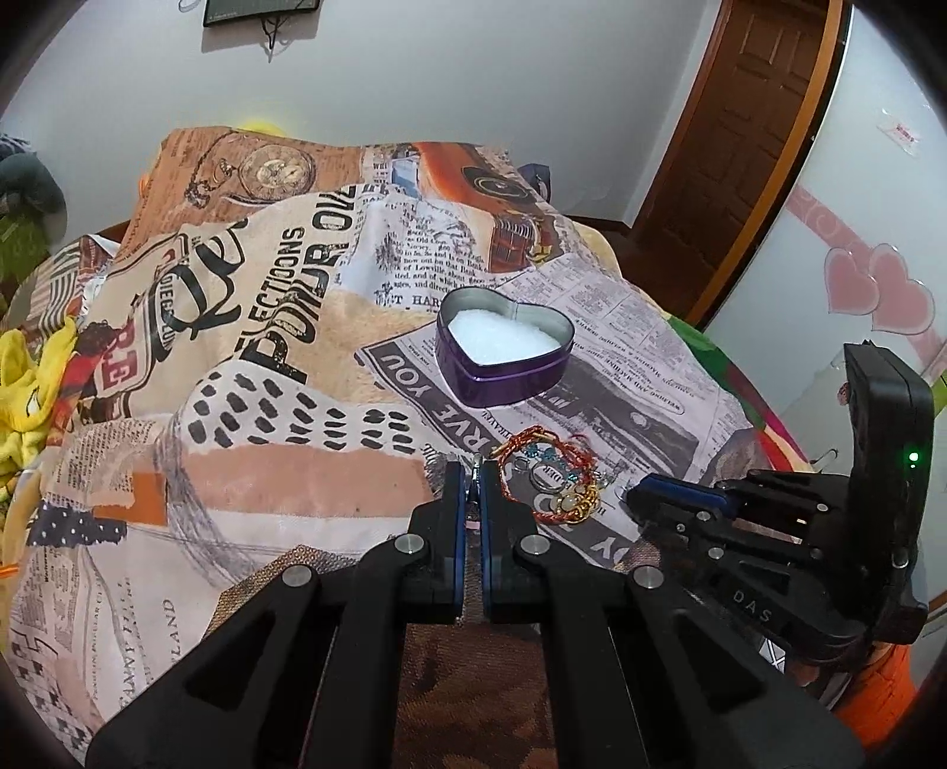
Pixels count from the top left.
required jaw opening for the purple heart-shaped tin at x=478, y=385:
3.7 inches
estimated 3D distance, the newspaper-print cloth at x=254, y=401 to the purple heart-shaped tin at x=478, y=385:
5.2 inches
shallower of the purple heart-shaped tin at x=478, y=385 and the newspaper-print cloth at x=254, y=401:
the newspaper-print cloth
